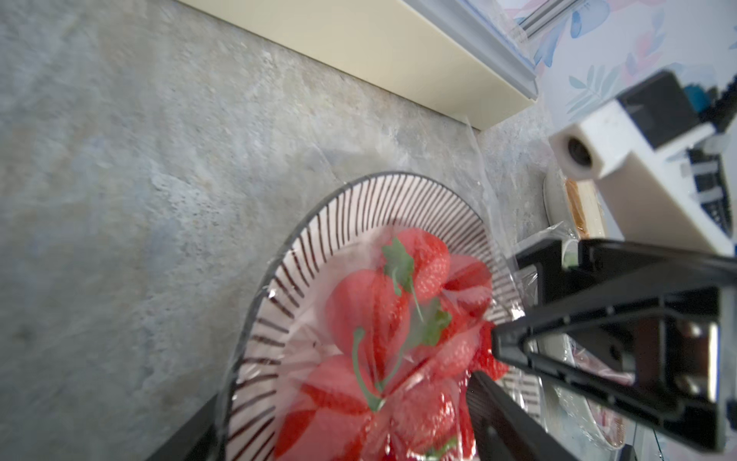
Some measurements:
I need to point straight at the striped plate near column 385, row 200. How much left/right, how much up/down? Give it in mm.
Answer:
right 13, then up 37
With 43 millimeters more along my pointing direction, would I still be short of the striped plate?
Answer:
Yes
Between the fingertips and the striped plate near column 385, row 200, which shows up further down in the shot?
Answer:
The fingertips
